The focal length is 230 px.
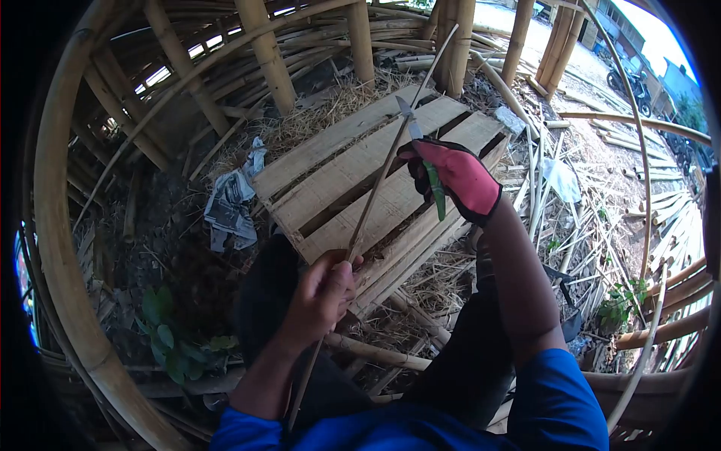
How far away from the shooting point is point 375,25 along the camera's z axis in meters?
1.178

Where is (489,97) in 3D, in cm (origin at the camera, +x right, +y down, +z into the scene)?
(80.0, -82.2, 121.3)

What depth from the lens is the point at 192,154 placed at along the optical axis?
103.0cm

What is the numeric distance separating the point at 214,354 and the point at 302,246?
23.44 inches

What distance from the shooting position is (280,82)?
903 millimetres

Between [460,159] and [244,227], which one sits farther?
[244,227]

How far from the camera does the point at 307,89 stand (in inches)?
49.59

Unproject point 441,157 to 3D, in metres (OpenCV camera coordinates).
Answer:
(0.091, -0.080, 0.273)

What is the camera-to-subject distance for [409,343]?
26.15 inches

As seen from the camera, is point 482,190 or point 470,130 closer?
point 482,190

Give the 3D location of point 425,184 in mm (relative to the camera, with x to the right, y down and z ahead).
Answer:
(80, -53, 321)

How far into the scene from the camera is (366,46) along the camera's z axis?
0.877m

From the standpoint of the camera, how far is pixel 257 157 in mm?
926

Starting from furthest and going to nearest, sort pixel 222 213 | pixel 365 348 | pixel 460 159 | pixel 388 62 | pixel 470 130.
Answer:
pixel 388 62
pixel 222 213
pixel 365 348
pixel 470 130
pixel 460 159

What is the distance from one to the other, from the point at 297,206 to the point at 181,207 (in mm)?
993

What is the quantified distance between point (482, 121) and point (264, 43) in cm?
89.3

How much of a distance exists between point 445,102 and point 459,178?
1.423 feet

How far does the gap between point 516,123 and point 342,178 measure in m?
1.157

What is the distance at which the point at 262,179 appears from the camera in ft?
1.650

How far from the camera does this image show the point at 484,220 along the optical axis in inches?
11.51

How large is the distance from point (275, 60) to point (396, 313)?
1.138 metres

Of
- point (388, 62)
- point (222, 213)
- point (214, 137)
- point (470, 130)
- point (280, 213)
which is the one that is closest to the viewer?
point (280, 213)

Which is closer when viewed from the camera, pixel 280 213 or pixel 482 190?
pixel 482 190
